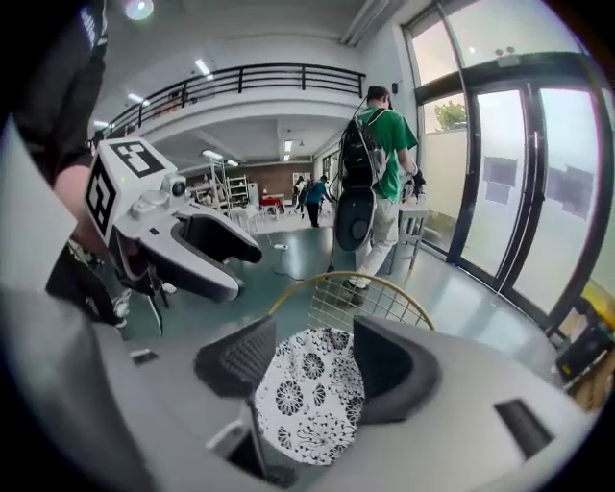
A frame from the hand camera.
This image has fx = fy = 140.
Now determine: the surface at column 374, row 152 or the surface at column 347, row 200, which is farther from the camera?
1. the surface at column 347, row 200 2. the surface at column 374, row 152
1
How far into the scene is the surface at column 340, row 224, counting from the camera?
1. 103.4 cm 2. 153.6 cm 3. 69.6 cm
1
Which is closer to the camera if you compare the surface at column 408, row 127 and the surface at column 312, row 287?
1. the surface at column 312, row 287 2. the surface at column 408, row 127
2
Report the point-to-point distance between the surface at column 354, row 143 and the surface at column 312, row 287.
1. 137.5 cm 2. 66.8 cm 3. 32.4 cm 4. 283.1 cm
1
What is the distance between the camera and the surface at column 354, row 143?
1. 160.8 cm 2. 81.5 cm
2
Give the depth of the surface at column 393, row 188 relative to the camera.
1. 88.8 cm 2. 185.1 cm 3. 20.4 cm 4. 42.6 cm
1
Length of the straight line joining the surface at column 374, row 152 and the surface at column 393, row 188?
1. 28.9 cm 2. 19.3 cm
1
